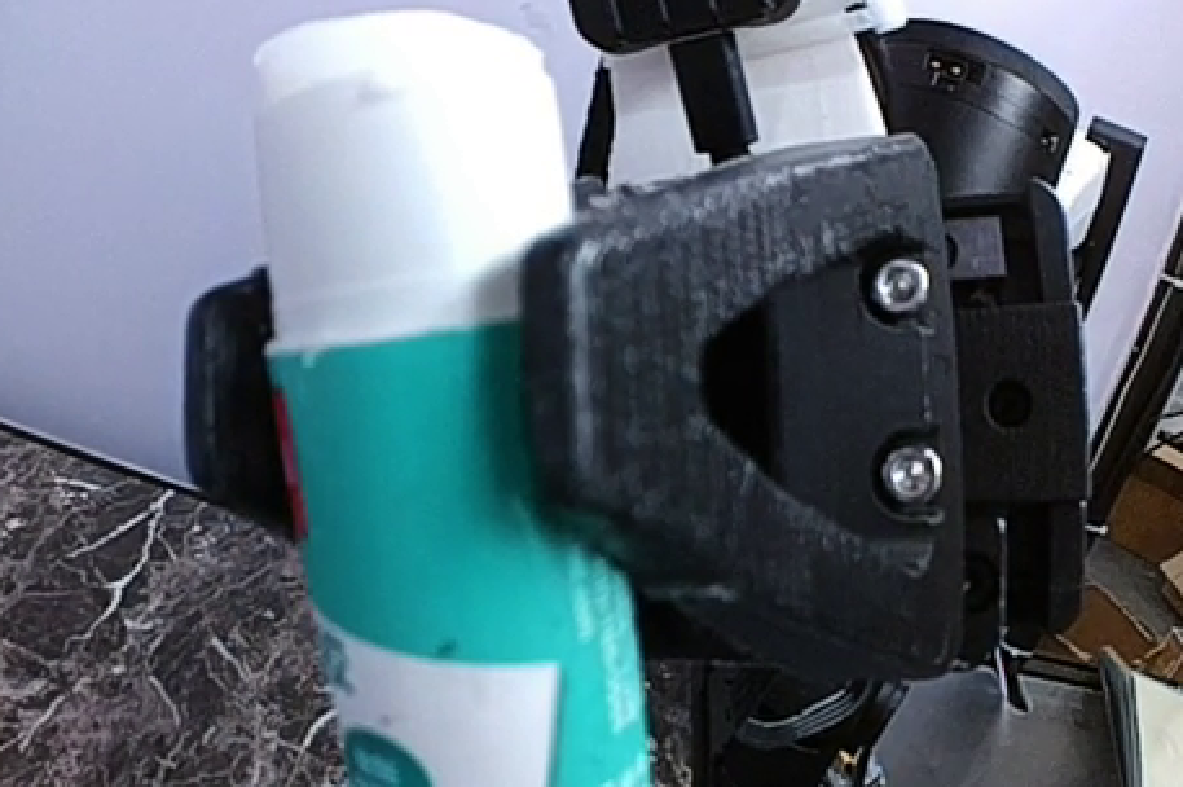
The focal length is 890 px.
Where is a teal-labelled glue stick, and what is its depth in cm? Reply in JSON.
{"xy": [480, 653], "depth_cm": 5.3}
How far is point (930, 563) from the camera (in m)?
0.091
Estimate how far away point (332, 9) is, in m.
0.575
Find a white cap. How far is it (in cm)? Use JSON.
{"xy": [407, 125], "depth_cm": 5.0}
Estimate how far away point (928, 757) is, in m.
0.552
